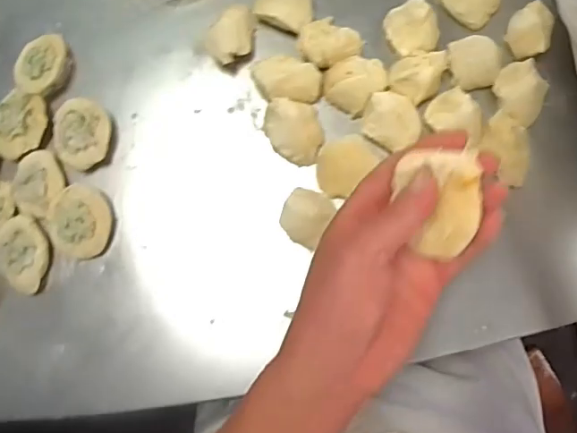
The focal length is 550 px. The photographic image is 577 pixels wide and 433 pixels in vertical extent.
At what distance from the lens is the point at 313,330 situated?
0.29 meters

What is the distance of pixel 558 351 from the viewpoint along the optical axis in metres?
1.22

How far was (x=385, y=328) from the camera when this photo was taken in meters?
0.30

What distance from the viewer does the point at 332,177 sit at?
43.9 centimetres

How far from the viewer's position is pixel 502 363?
0.50m

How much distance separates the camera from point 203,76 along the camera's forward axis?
46.1 centimetres

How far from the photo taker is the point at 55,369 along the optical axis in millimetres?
448

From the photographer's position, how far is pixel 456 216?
309 mm
